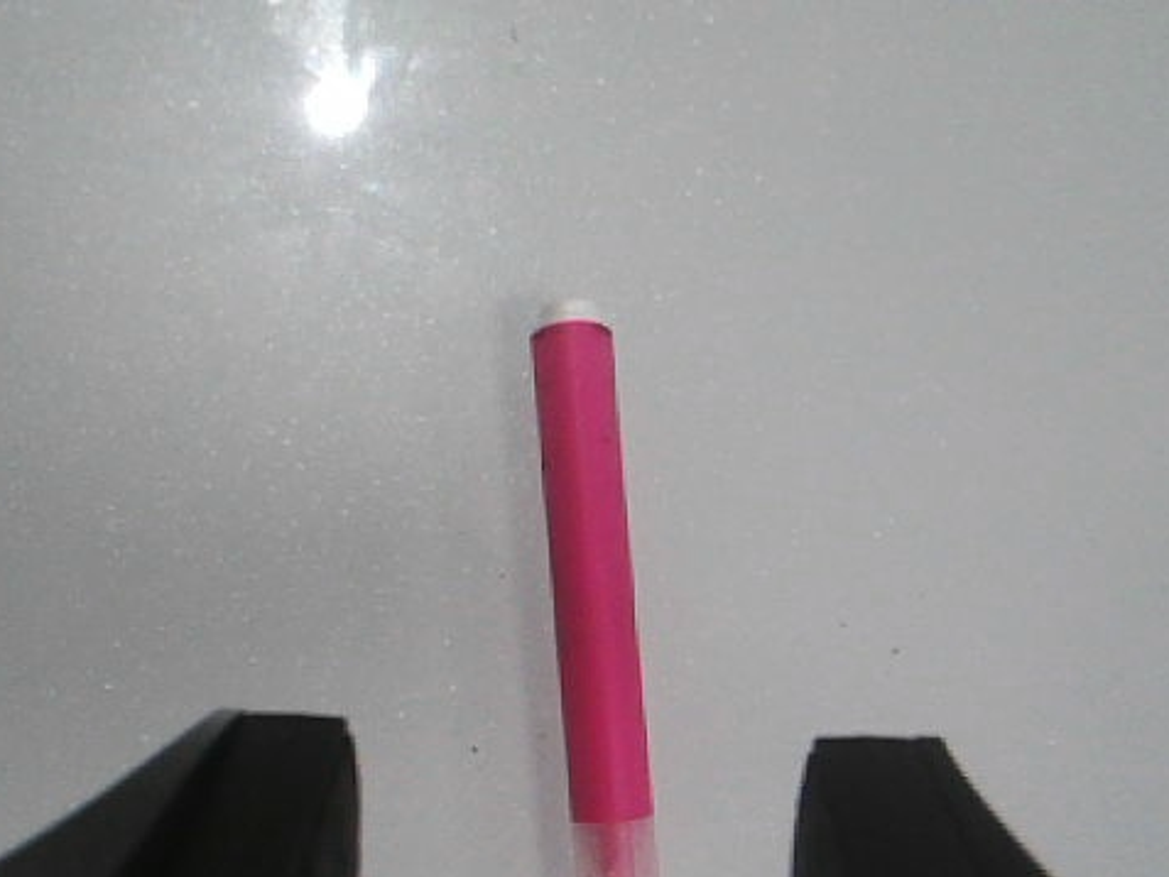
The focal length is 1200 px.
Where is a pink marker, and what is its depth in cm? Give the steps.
Pixel: (572, 349)
Opposite edges: (560, 668), (639, 661)
Size in pixels = sqrt((639 - 560)^2 + (668 - 661)^2) = 79 px
Actual size: about 1.4 cm
Depth = focal length * actual size / size in pixels = 1200 * 1.4 / 79 = 21.3 cm
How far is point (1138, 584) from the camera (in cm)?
24.4
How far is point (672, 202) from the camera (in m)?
0.246
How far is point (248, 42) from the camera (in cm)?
24.2
